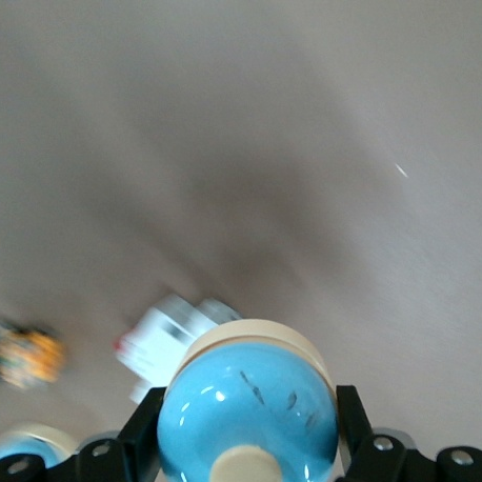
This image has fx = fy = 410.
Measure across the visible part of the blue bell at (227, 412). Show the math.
Physical size ≈ 5.4 cm
Edge pixels: (160, 412), (336, 412)
Size in pixels = 336 − 160 = 176 px
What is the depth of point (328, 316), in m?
0.271
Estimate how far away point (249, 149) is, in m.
0.260
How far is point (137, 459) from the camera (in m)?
0.117
